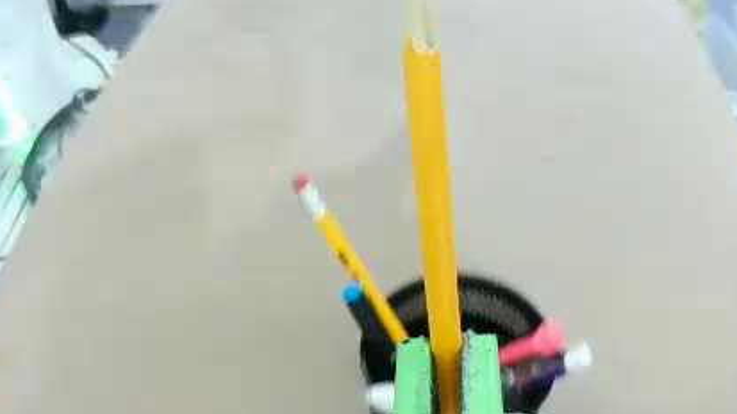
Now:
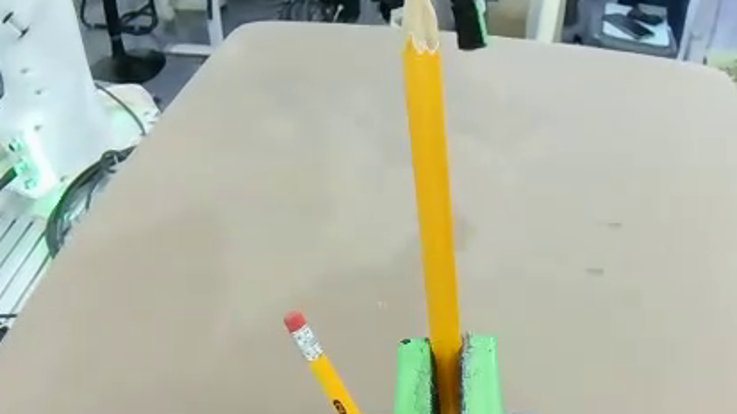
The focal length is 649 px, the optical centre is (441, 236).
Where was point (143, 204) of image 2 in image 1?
[123, 133]
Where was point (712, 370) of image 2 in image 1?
[667, 243]
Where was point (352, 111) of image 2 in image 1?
[313, 33]
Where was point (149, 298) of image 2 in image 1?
[140, 216]
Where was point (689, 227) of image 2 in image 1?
[637, 121]
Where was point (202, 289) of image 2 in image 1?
[190, 203]
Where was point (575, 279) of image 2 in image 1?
[535, 169]
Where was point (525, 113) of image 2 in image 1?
[477, 26]
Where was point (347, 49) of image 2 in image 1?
out of view
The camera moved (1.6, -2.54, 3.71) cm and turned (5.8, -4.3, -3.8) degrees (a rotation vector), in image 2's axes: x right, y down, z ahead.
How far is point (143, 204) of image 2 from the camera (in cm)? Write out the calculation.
Same point in image 1: (123, 133)
Lens distortion: too large to triangulate
Depth by eye ~ 48.8 cm
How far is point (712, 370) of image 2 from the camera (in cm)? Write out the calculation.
Same point in image 1: (667, 243)
Lens distortion: too large to triangulate
Depth by eye ~ 38.6 cm
